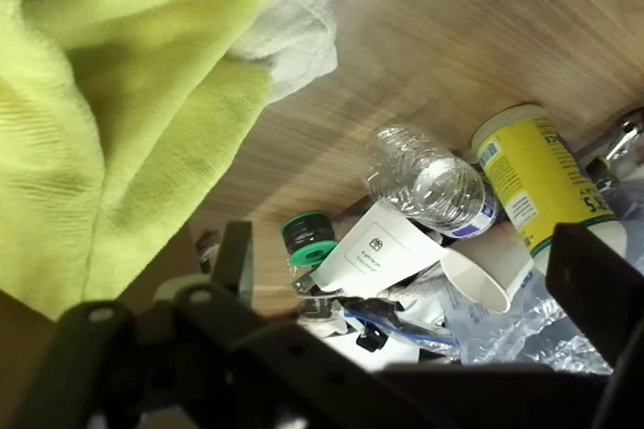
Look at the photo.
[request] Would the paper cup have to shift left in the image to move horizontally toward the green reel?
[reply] yes
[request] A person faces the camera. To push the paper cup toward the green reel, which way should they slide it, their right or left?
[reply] right
